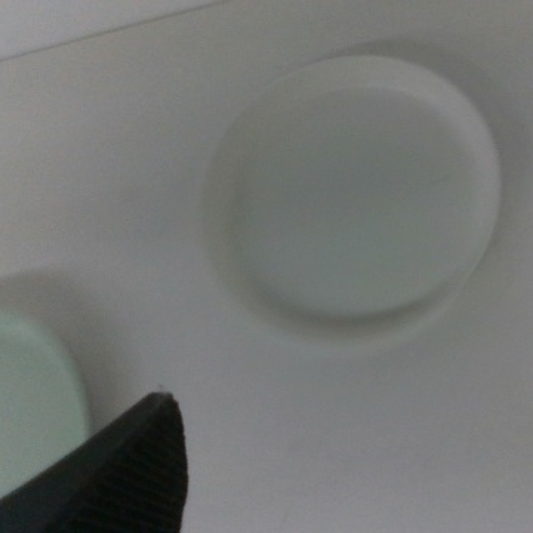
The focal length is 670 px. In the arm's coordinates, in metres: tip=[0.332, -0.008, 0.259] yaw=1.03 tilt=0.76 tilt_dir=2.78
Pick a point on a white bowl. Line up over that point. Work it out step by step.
White bowl: pixel (354, 188)
Spot straight below the gripper: (443, 514)
Offset right in the image ≈ -0.045 m
Offset up in the image ≈ 0.189 m
Image right, in the arm's axes = (cos(yaw), sin(yaw)) = (cos(1.03), sin(1.03)) = (0.515, 0.857)
Image up, in the arm's axes = (-sin(yaw), cos(yaw)) = (-0.857, 0.515)
Move = offset right × image right + offset up × image up = -0.045 × (0.515, 0.857) + 0.189 × (-0.857, 0.515) = (-0.185, 0.059) m
Goal = tip + move = (0.332, -0.008) + (-0.185, 0.059) = (0.147, 0.051) m
Length of the move = √((-0.185)² + 0.059²) = 0.194 m
Already lined up (within 0.02 m)? 0.194 ≥ 0.02, so no
